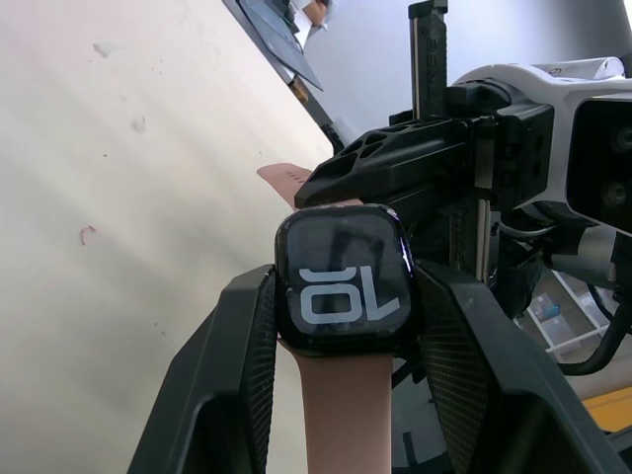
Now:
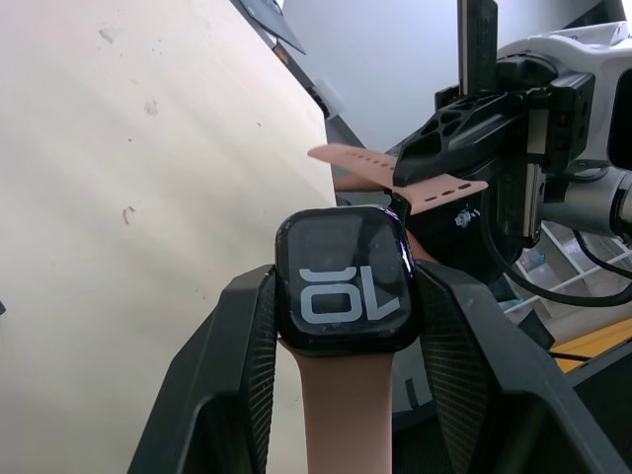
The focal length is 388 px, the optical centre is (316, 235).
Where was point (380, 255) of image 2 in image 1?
moved
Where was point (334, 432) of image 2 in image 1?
moved
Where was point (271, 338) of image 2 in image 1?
on the gripper
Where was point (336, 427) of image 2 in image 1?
moved
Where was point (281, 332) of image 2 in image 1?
on the gripper
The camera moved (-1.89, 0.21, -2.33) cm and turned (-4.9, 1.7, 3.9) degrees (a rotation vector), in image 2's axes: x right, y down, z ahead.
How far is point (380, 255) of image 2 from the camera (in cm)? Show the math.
In image 1: it moved, so can't triangulate
Depth ≈ 10.1 cm
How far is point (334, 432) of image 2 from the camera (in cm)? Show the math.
In image 1: it moved, so can't triangulate
Depth ≈ 9.3 cm
